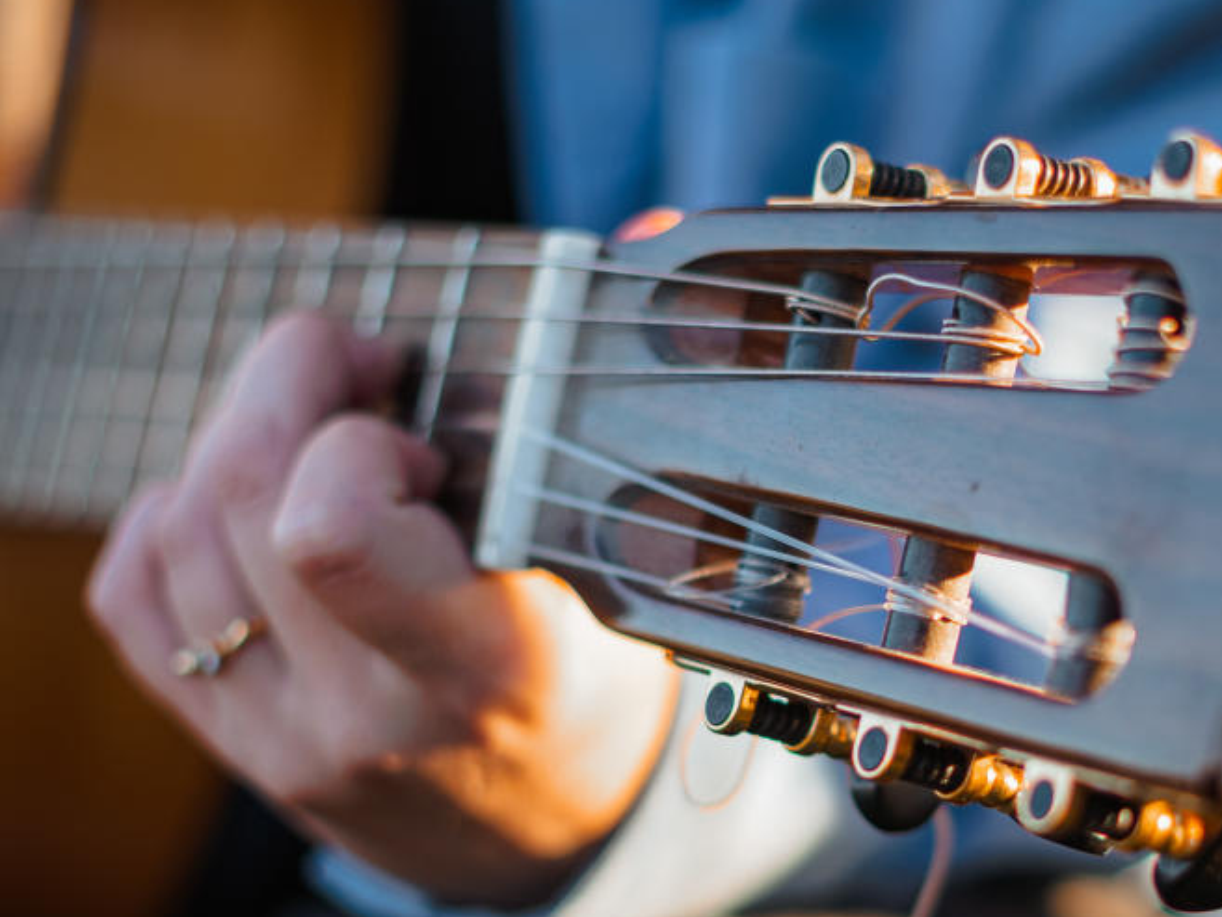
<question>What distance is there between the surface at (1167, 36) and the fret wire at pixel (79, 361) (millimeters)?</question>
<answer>roughly 221mm</answer>
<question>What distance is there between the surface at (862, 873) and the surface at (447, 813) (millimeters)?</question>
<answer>roughly 79mm</answer>
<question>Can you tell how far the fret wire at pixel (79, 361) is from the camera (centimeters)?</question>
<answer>It's roughly 52.5cm from the lens.</answer>
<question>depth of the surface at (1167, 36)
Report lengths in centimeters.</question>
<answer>Its depth is about 48.9cm.</answer>
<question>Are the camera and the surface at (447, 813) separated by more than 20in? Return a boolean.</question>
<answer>False</answer>
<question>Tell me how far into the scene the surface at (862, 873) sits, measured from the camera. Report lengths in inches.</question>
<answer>About 17.1in.</answer>
